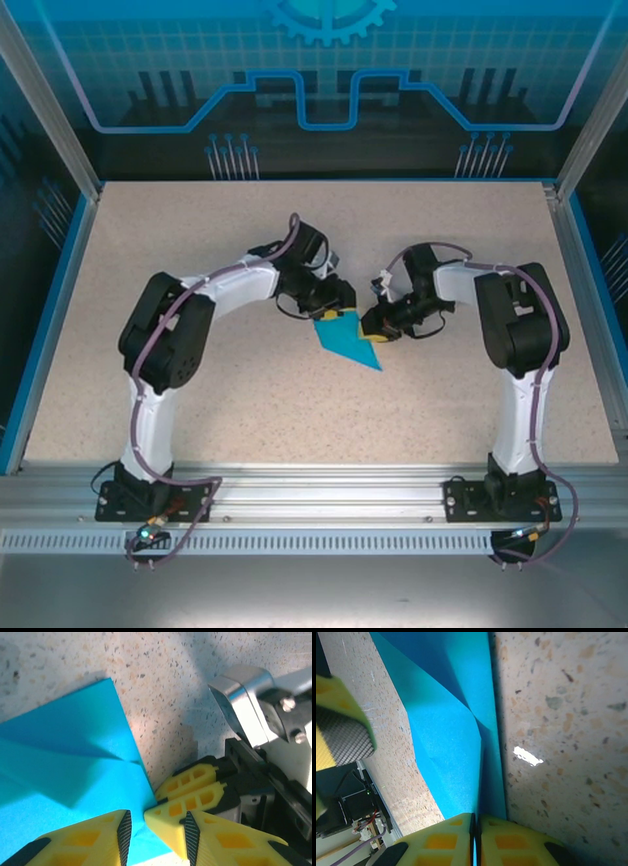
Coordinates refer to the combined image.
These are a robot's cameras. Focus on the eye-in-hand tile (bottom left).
Need depth of the spot at pixel (174, 693) from the camera. Roughly is fine.
Answer: About 0.14 meters.
From the camera, how far is the paper seen at (73, 778)? Roughly is fine.
Answer: Depth: 0.10 meters.
How far does the camera sit from the spot at pixel (121, 757)? Roughly is fine.
Answer: 0.12 meters.
I'm trying to figure out how much farther back the spot at pixel (171, 639) is than the spot at pixel (285, 714). Any idea? Roughly is fine.
Answer: The spot at pixel (171, 639) is farther by 0.04 meters.
What's the z-distance of the spot at pixel (185, 803) from the camera? Roughly is fine.
Answer: Maybe 0.13 meters.
The spot at pixel (285, 714) and the paper seen at (73, 778): distance? Roughly is fine.
Answer: Looks like 0.11 meters.
Would you say the spot at pixel (69, 684) lies more than 0.043 meters from where the camera is?
Answer: yes
